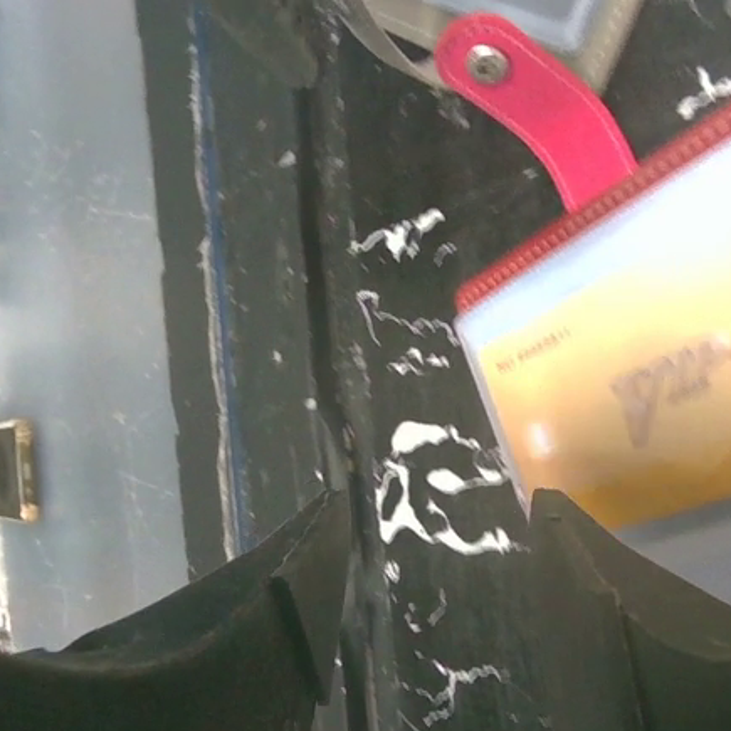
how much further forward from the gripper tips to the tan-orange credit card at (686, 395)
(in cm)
1.9 centimeters
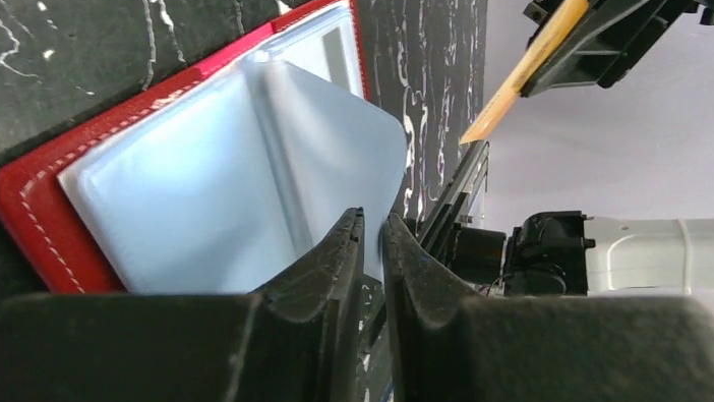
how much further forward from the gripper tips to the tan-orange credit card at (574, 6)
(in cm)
13.0 centimeters
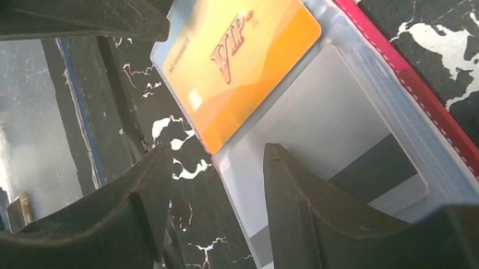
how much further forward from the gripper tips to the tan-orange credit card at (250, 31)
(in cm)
3.8 centimeters
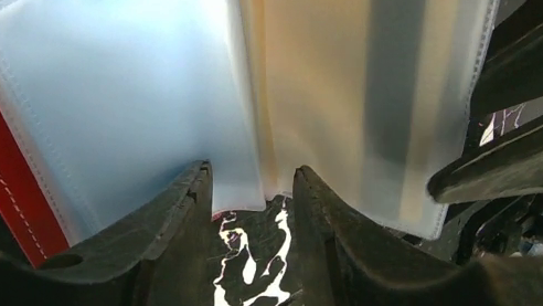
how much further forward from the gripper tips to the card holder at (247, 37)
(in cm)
2.2 centimeters
